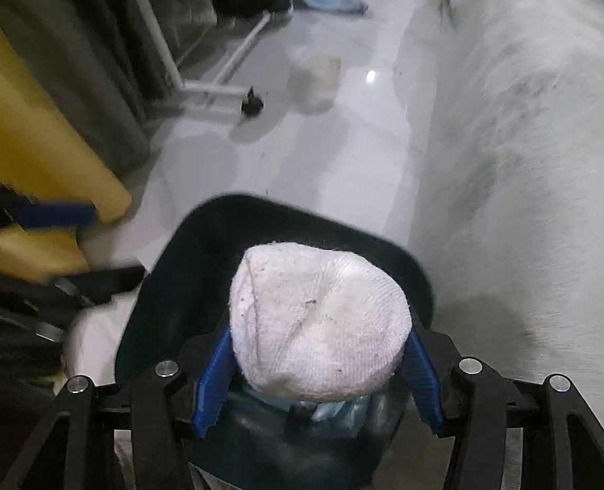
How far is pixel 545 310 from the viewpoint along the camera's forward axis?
101mm

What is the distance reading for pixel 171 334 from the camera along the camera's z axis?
0.278m

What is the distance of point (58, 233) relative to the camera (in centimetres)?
51.0

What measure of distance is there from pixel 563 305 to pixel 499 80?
0.197 metres

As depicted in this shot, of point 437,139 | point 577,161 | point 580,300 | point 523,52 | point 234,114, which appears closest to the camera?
point 580,300

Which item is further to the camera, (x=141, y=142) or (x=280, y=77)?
(x=280, y=77)

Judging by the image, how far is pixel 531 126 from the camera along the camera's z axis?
0.147 m

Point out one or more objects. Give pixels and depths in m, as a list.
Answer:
- white terry sock (321,329): 0.093 m
- grey sofa (580,162): 0.109 m
- dark teal bin (173,267): 0.268 m

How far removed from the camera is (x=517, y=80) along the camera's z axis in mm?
172

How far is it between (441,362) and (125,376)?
0.244 metres

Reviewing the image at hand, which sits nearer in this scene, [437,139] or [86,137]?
[437,139]

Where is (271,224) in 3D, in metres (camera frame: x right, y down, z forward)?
(-0.026, -0.017, 0.278)

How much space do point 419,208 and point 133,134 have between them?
1.889ft

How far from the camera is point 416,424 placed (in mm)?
165

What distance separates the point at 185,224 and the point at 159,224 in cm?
38.5

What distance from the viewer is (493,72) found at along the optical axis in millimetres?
211

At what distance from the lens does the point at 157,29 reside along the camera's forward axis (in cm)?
50.1

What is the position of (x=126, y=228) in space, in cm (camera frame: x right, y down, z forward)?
(-37.3, -3.0, 60.6)
